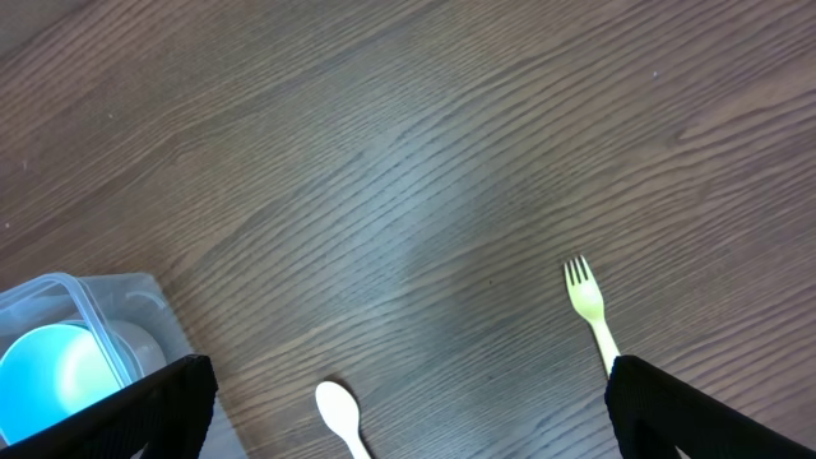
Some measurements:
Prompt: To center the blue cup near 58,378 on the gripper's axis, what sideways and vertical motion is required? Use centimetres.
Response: left by 31.4, down by 20.5

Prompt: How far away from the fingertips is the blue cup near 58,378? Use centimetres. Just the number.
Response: 42.8

